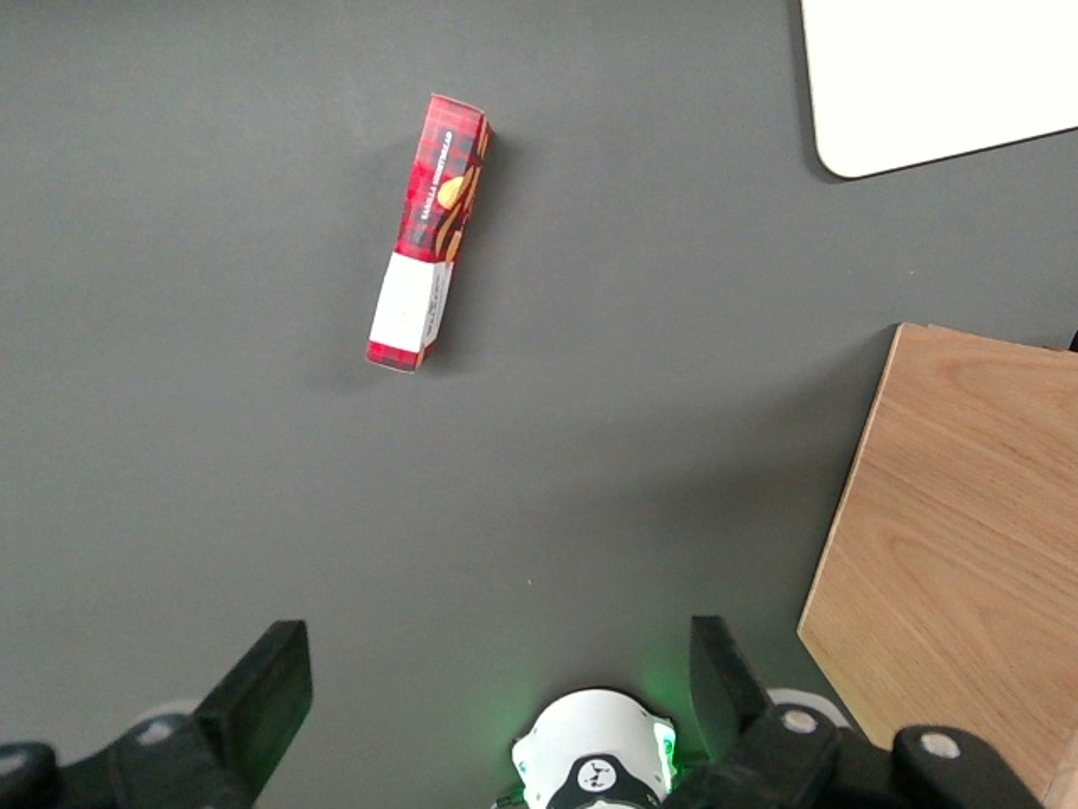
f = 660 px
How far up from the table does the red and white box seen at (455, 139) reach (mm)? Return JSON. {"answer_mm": 99}
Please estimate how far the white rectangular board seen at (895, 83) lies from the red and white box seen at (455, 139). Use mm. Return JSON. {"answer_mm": 394}
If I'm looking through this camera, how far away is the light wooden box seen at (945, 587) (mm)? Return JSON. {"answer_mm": 503}
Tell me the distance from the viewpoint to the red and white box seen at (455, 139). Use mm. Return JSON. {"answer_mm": 494}
